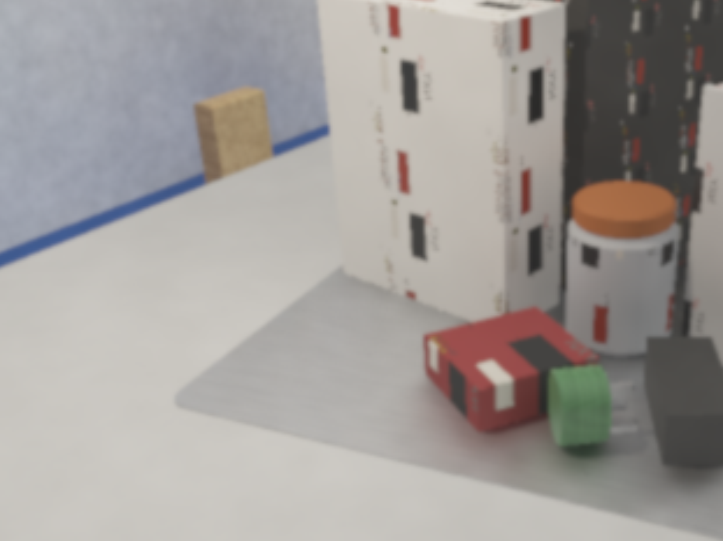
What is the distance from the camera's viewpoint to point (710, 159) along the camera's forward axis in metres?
0.603

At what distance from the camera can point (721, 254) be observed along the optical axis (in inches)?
24.23

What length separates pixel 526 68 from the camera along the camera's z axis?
25.23 inches

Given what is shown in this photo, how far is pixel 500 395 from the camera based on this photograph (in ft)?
1.936

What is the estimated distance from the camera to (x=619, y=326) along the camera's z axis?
647 millimetres

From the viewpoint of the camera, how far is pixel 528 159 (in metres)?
0.666

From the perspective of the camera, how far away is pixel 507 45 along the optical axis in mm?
623

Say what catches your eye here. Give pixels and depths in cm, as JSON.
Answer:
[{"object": "box", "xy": [663, 3], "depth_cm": 68.5}, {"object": "block", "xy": [689, 402], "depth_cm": 54.6}]

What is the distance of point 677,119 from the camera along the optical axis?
0.727 m
